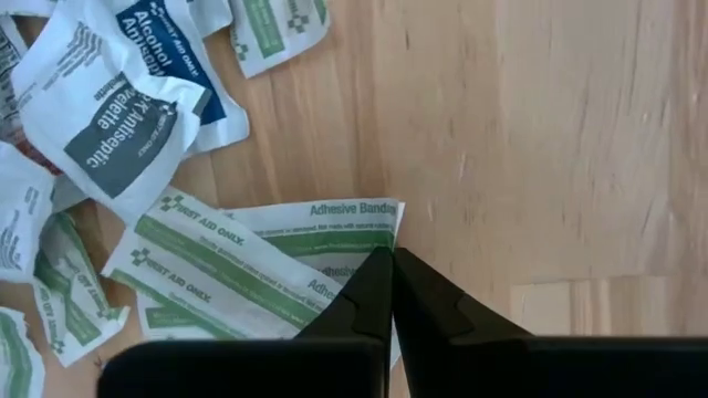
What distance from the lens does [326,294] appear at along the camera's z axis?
0.111 m

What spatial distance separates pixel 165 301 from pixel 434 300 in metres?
0.089

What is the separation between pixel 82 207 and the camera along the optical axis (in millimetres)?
119

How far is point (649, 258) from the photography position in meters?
0.103

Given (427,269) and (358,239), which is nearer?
(427,269)

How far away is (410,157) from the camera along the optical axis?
10.6 cm

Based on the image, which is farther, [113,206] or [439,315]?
[113,206]

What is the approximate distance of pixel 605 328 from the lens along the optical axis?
10.8cm

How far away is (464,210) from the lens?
107 millimetres

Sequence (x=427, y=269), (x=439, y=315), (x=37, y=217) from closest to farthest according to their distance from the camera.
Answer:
(x=439, y=315) < (x=427, y=269) < (x=37, y=217)

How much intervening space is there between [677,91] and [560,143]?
0.104ft

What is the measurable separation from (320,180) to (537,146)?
63 millimetres

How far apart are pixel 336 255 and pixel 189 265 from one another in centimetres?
4.6

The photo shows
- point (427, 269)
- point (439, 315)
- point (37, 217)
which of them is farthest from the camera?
point (37, 217)

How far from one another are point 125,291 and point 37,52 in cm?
7.8

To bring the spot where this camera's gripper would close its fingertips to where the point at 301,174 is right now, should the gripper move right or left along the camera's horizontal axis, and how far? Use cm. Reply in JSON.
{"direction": "left", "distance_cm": 2.9}

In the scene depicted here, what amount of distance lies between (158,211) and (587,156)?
0.420 feet

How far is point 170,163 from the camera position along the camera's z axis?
0.108 meters

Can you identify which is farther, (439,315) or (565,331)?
(565,331)

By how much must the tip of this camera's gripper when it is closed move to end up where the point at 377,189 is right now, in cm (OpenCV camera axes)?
(-0.5, -2.1, -0.1)

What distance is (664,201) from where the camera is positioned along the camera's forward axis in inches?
3.94

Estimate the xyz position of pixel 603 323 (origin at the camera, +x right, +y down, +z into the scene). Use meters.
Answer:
(0.074, 0.038, 0.108)

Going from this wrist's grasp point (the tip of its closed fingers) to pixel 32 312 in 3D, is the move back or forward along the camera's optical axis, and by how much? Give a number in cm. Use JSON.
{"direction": "forward", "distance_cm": 2.0}

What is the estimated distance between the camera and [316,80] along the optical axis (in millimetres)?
105

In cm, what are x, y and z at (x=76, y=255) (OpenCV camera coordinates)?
(-9.5, 1.9, 11.9)

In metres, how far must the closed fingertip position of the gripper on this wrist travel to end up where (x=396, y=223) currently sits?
0.011

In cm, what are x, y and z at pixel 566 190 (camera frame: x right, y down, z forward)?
(5.9, -0.2, 10.2)
